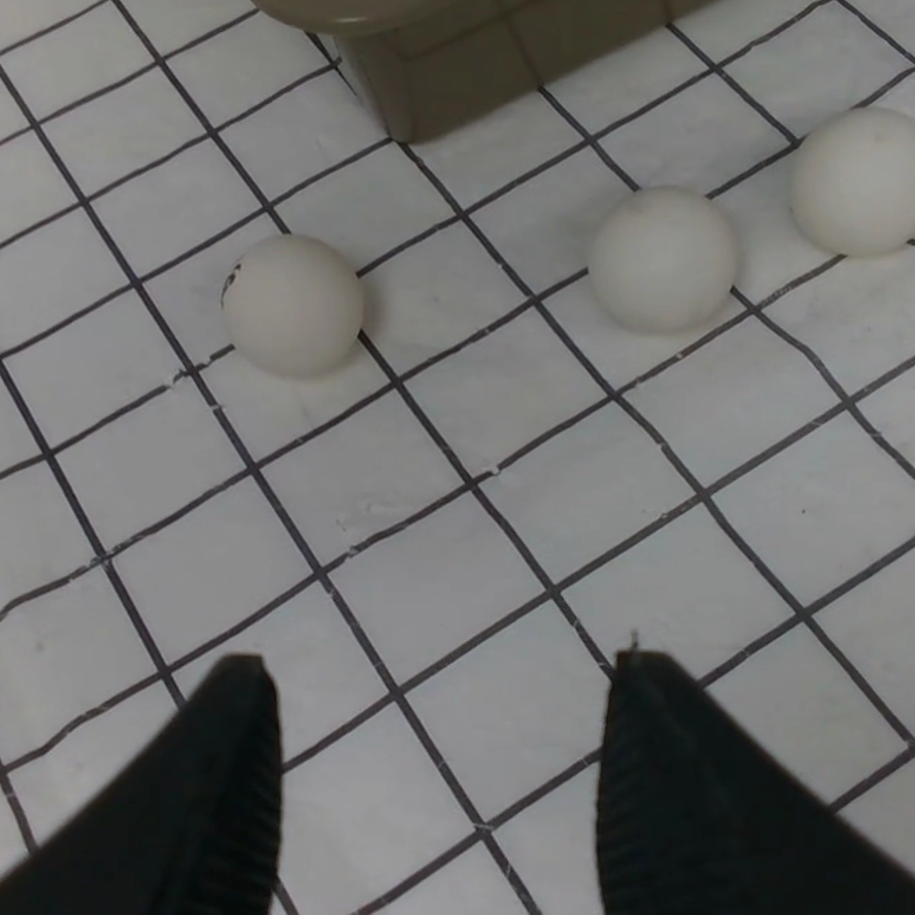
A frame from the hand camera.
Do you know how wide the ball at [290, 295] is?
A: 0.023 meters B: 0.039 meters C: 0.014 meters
B: 0.039 meters
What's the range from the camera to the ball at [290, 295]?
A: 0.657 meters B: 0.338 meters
B: 0.338 meters
